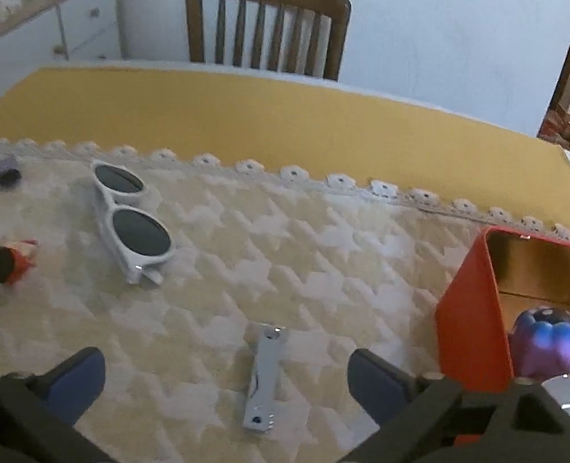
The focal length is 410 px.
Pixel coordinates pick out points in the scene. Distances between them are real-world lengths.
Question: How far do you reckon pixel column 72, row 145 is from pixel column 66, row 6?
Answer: 64.2 cm

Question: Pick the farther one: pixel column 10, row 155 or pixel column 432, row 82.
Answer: pixel column 432, row 82

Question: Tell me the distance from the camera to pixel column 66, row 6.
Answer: 72.3 cm

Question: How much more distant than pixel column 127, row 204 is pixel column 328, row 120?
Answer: 11.6 cm

